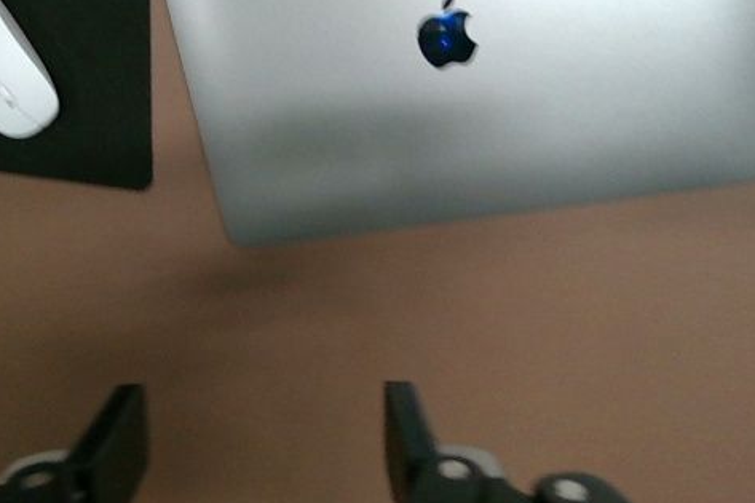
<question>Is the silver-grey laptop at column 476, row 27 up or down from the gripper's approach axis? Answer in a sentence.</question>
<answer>In the gripper's frame, the vertical direction toward the silver-grey laptop at column 476, row 27 is up.</answer>
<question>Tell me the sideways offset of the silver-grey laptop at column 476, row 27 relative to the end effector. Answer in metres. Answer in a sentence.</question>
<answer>Compared with the fingertips, the silver-grey laptop at column 476, row 27 sits off to the side by 0.100 m right.</answer>
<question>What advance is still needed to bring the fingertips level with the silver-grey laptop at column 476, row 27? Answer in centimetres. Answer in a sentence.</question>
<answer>In the pointing direction, the distance still to close between the jaws and the silver-grey laptop at column 476, row 27 is 17.4 cm.</answer>
